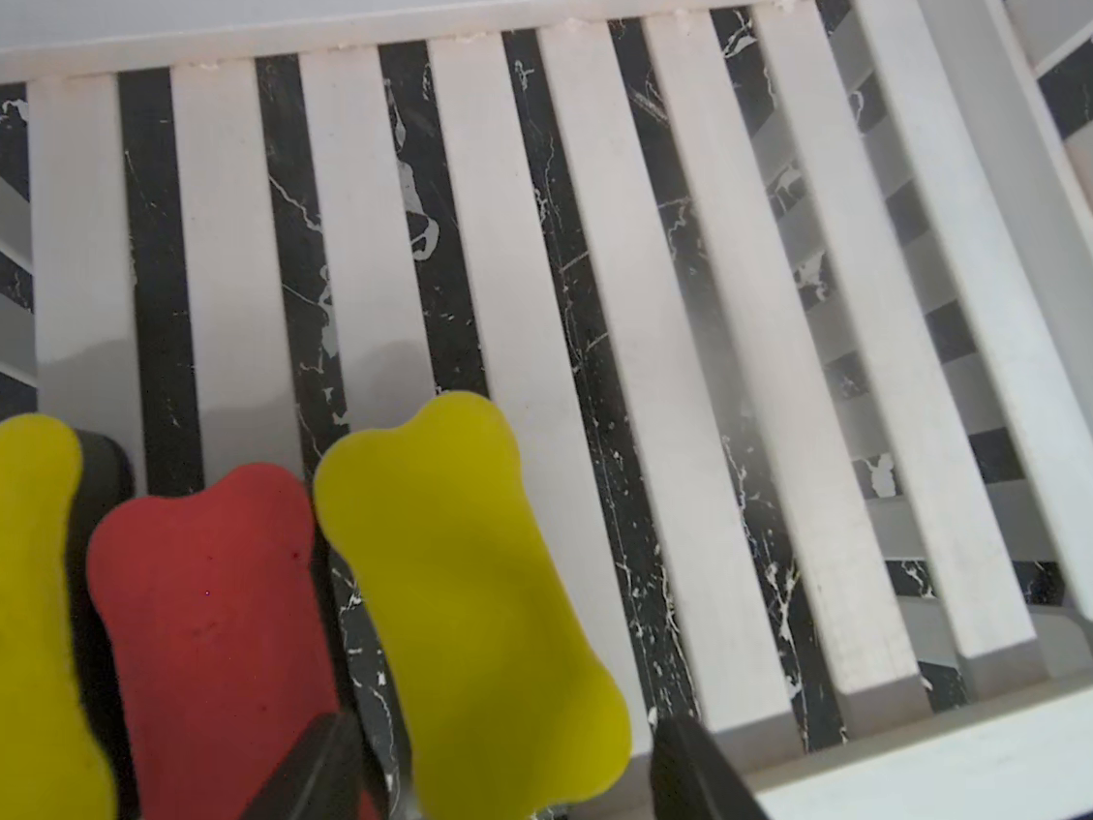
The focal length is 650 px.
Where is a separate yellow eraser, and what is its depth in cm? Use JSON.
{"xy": [515, 712], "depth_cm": 11.0}
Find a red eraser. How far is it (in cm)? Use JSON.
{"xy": [198, 566], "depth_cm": 11.1}
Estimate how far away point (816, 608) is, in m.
0.14
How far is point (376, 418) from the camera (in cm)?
13.9
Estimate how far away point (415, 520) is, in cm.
11.8
